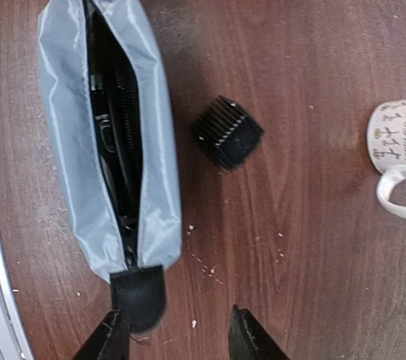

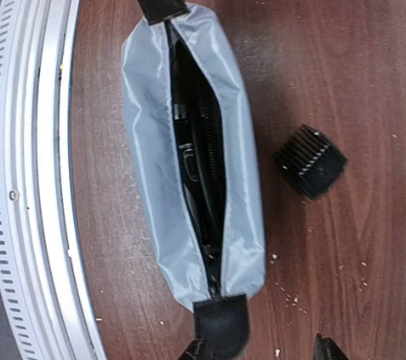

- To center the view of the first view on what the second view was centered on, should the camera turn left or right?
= left
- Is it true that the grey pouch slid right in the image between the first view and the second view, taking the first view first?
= yes
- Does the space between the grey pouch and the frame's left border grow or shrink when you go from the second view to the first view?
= shrink
